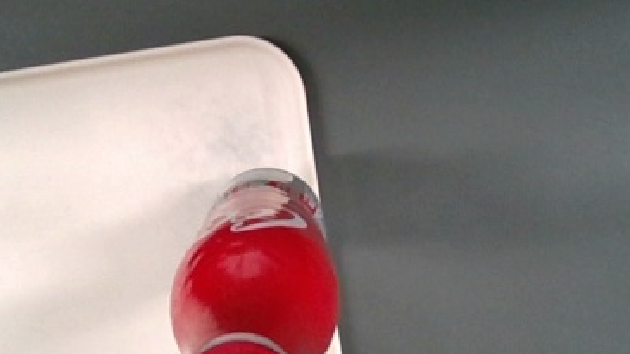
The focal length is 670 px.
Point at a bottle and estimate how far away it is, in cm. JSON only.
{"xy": [254, 287], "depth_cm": 17.8}
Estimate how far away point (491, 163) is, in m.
0.376
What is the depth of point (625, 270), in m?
0.387
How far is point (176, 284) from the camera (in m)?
0.195
